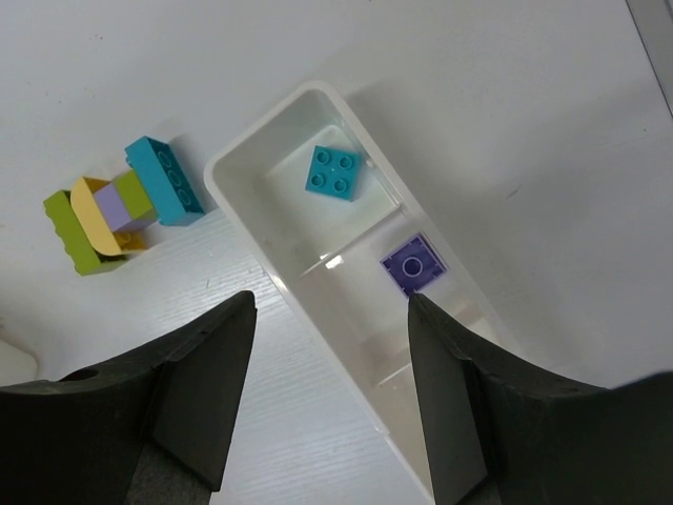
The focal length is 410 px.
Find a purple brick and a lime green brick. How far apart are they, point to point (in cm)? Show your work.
Purple brick: pixel (414, 265), depth ≈ 27.5 cm
Lime green brick: pixel (131, 192), depth ≈ 29.3 cm
Difference across the image ≈ 20.5 cm
Depth difference = 29.3 − 27.5 = 1.8 cm
Straight-line distance = √(difference across the image² + depth difference²) = √(20.5² + 1.8²) = 20.6 cm
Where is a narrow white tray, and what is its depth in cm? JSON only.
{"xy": [321, 246], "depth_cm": 30.6}
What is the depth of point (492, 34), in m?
0.28
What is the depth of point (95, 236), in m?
0.30
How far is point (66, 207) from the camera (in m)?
0.30
